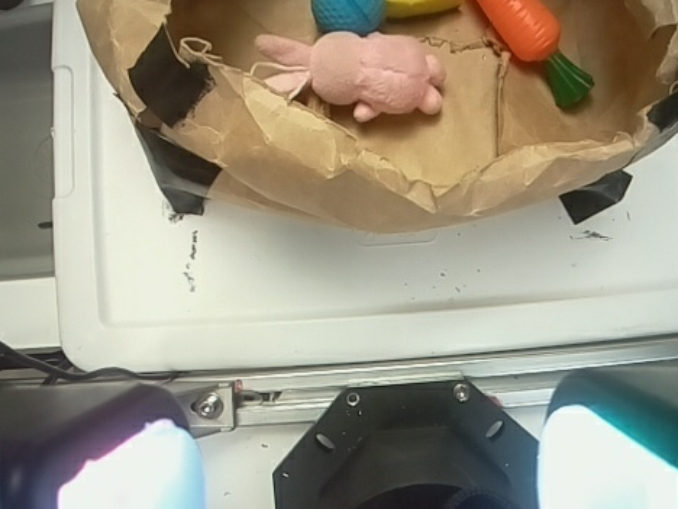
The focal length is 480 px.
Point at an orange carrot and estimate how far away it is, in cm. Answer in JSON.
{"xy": [525, 22], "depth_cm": 26.2}
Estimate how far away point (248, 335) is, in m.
0.28
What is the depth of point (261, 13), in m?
0.29
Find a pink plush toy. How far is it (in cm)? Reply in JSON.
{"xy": [380, 73], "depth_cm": 25.0}
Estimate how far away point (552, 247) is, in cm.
27.9
